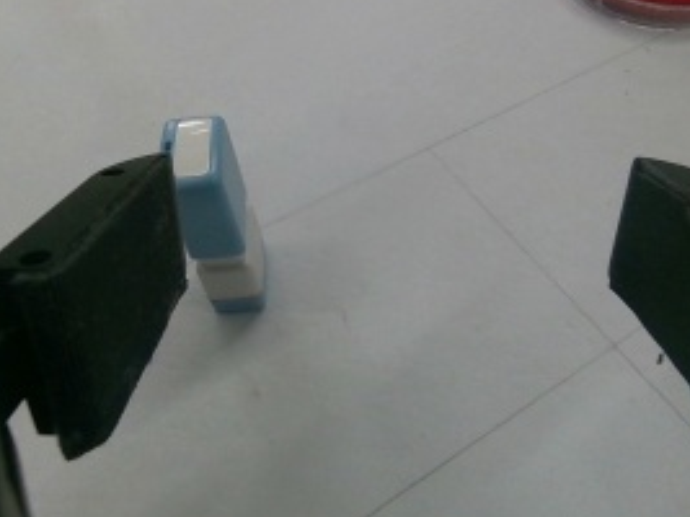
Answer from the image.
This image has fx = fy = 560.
Question: Measure the straight-line distance from point 549,117 to point 50,321. (Unit: centimetres) Roughly is fine.
Answer: ~19 cm

Question: Point 37,65 — depth (centimetres)? Roughly is fine.
Answer: ~24 cm

Question: Judging by depth only, is point 19,272 nearer to the viewer than point 538,179?
Answer: yes

Question: How far is point 50,321 from me, looking through this camera (centimetres)? Roughly is fine.
Answer: ~7 cm

Question: Distance, point 37,65 to point 538,86 (centimetres)? Roughly is fine.
Answer: ~21 cm

